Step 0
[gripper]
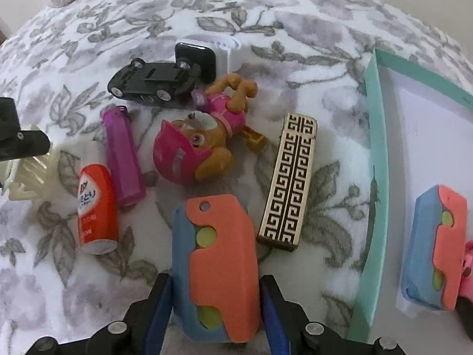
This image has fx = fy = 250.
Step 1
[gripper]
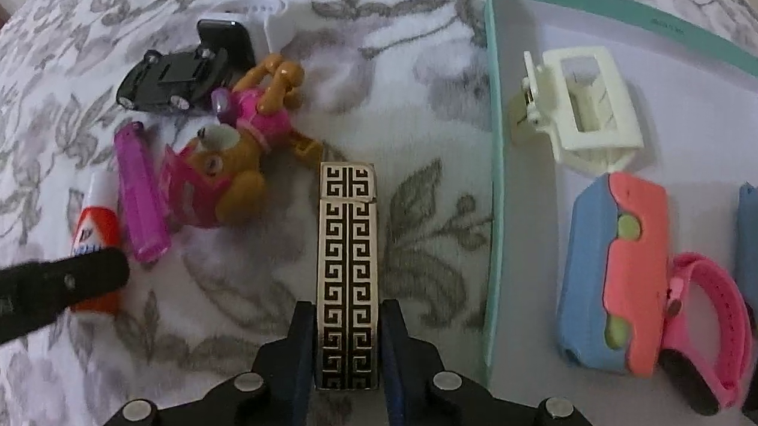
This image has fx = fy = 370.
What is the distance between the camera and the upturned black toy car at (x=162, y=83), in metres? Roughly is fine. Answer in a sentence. Measured from the camera, the upturned black toy car at (x=162, y=83) is 0.16 m away.
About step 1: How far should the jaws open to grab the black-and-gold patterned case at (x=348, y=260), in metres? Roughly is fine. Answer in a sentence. The black-and-gold patterned case at (x=348, y=260) is approximately 0.02 m in width.
